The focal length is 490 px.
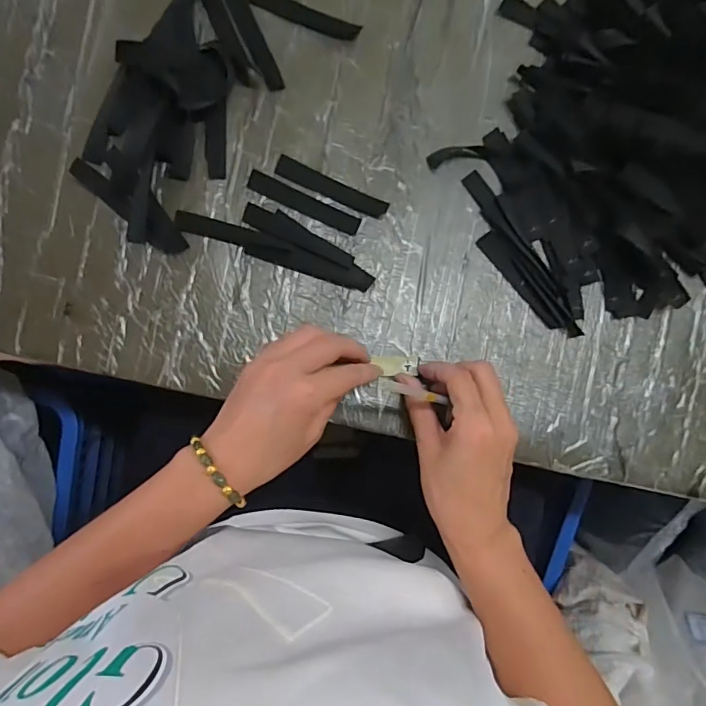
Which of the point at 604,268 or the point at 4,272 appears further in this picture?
the point at 604,268

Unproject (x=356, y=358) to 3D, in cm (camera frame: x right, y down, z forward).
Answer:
(0.1, 0.5, 35.1)

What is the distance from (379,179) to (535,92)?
14.0 cm

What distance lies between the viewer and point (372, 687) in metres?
0.20

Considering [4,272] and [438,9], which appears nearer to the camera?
[4,272]

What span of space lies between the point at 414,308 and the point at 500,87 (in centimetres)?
19.2

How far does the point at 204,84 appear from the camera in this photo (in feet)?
1.24

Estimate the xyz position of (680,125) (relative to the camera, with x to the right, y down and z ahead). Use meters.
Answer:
(0.244, -0.170, 0.395)

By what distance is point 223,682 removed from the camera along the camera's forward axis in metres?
0.18

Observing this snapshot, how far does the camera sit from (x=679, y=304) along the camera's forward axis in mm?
406

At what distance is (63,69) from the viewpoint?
1.209ft

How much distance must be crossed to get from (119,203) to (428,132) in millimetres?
245

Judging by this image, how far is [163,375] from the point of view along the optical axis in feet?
1.18

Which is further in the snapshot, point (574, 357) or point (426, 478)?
point (574, 357)

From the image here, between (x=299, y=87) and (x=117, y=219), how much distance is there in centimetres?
17.5

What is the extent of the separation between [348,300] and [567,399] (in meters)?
0.19

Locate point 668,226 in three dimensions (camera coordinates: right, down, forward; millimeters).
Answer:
(240, -96, 399)

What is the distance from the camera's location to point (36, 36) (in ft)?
1.20

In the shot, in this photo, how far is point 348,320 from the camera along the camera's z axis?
0.39m

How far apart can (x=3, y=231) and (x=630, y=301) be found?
486mm

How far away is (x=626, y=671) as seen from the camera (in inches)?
17.50
